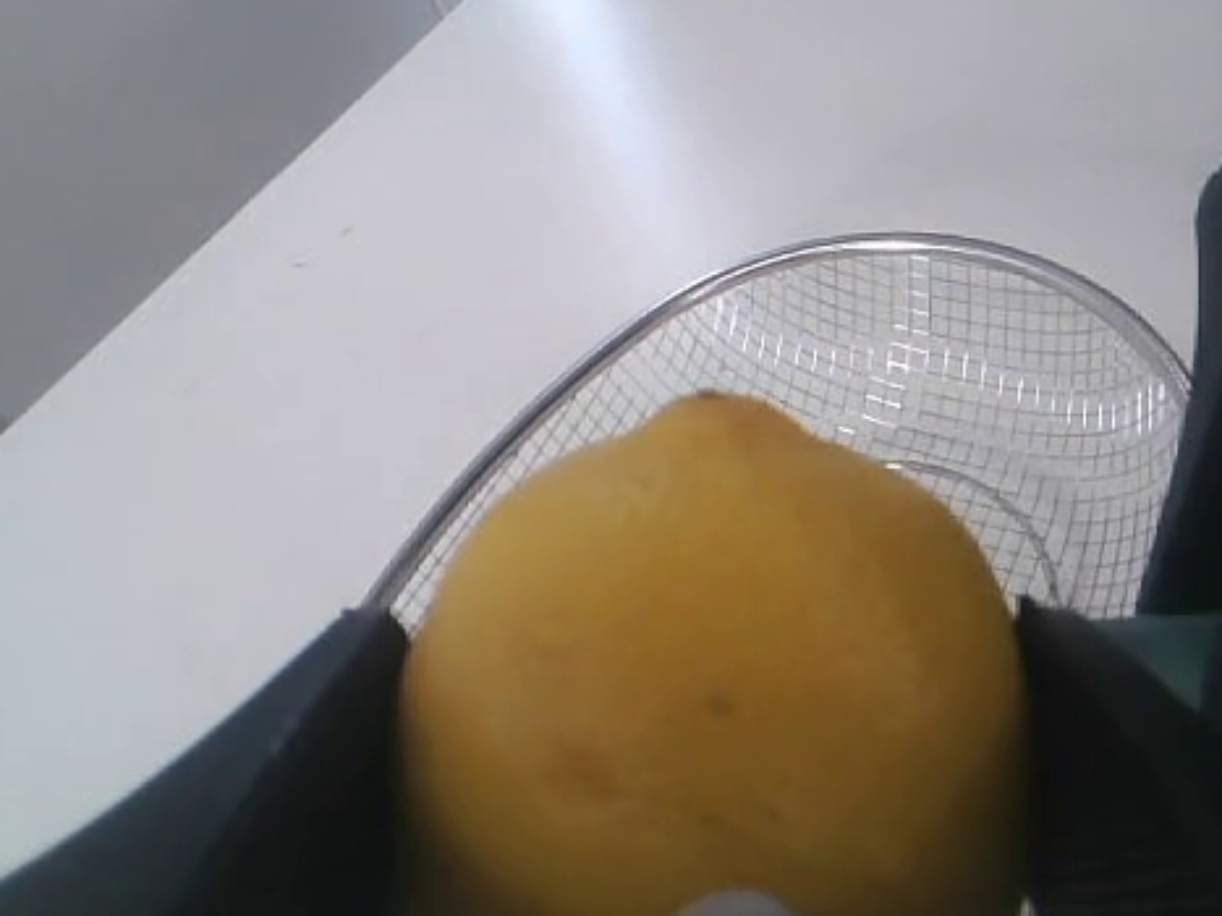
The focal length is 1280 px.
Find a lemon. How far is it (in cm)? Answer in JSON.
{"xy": [715, 715], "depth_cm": 8.6}
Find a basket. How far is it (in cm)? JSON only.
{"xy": [966, 362], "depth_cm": 37.7}
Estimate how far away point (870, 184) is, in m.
0.497
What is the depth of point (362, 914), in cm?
10.2
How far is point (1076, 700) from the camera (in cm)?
9.9
